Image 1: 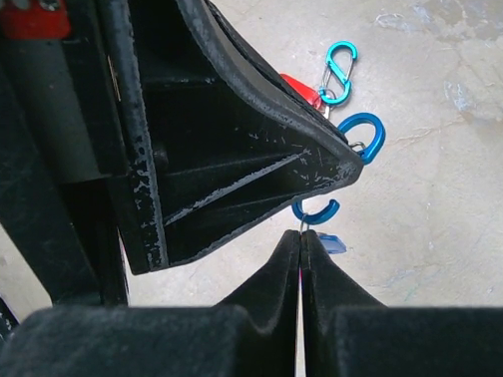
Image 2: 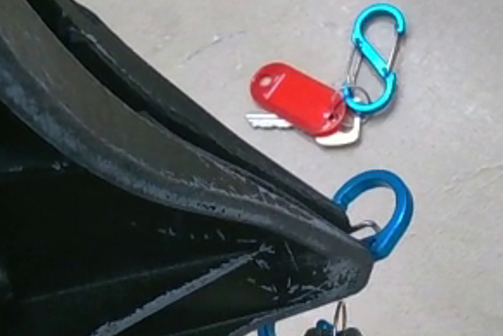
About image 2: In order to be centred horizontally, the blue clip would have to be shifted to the left.
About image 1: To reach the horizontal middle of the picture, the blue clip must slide left.
